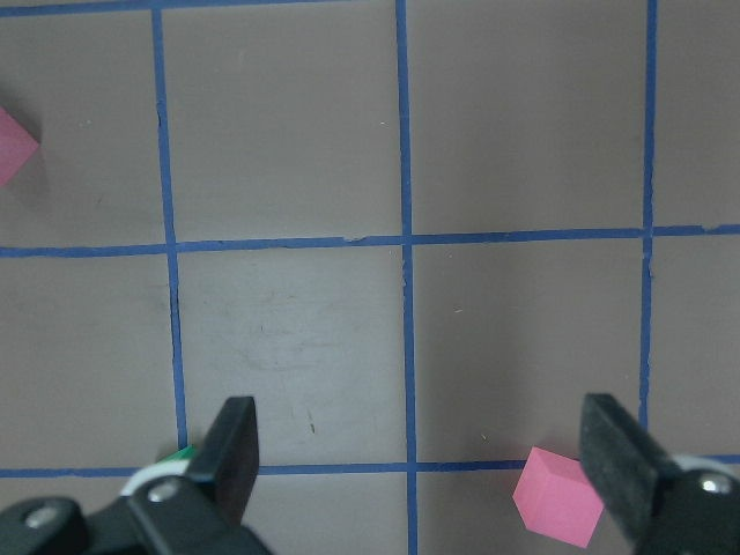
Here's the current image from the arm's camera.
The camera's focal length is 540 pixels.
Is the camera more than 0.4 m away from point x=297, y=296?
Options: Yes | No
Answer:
Yes
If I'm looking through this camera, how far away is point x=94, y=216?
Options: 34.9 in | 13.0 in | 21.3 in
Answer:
21.3 in
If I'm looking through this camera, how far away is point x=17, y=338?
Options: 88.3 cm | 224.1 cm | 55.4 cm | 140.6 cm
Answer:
55.4 cm
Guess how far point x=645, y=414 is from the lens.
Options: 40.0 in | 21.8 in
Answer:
21.8 in
